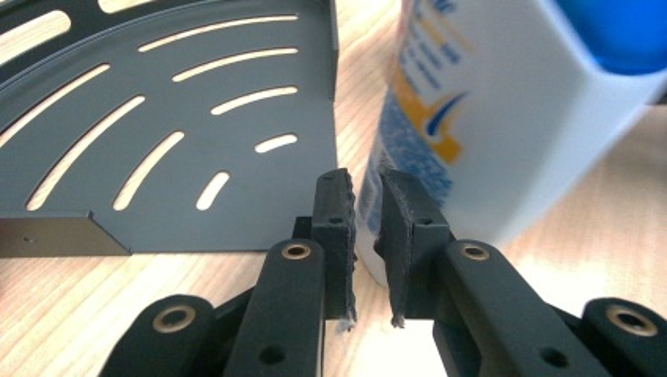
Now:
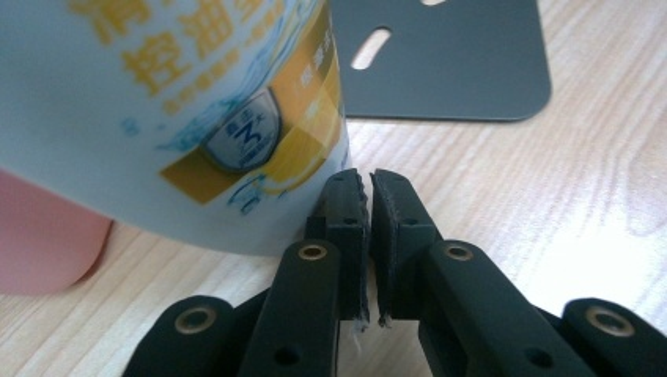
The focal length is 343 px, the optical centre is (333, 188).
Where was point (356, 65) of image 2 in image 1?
[199, 204]
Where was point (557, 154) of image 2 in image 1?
hidden
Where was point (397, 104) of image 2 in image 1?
[229, 238]
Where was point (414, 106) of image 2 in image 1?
[242, 239]
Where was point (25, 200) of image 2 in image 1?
out of view
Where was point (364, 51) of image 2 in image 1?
[207, 191]
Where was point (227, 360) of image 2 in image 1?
on the gripper
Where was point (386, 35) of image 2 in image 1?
[225, 177]
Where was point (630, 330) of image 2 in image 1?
on the gripper
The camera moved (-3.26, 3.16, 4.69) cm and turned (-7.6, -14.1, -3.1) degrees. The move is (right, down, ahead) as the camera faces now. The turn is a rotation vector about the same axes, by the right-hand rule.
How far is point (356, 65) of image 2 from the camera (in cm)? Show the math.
Match in image 1: (199, 204)
Lens distortion: small
Corrected for the turn = (199, 204) rotated by (7.6, 14.1, 3.1) degrees = (290, 154)
Disparity in y = 154 − 65 = 89 px
Pixels from centre = 154 − 188 = -34 px
Depth = (focal length × move down − pixels from centre × move ahead) / disparity = (343 × 3.16 − (-34) × 4.69) / 89 = (1083.88 − (-159.46)) / 89 = 1243.34 / 89 = 14.0 cm
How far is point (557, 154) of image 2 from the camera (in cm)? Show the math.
Match in image 1: hidden, so can't triangulate
Estimated depth ≈ 11.4 cm
